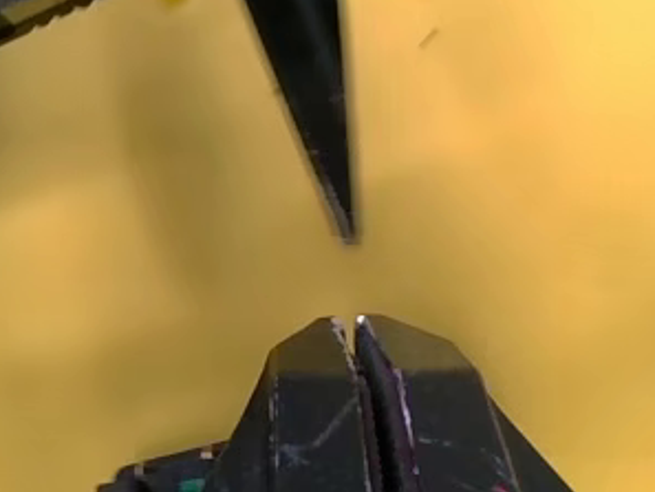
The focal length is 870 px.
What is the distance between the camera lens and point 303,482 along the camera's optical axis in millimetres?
66

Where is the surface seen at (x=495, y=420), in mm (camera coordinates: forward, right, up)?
(73, 14, -15)

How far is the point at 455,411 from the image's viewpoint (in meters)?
0.073

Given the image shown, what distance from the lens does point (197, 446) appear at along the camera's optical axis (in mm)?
184

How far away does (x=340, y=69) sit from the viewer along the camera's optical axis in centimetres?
15.4

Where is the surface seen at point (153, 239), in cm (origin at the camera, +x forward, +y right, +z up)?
(21.1, -4.3, 0.1)

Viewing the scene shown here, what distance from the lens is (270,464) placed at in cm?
6.8

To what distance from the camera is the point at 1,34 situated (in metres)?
0.182

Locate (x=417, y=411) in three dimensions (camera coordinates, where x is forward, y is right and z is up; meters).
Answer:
(0.073, 0.007, -0.014)

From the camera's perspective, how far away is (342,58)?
0.510ft

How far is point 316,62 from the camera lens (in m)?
0.154

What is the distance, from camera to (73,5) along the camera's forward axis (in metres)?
0.181
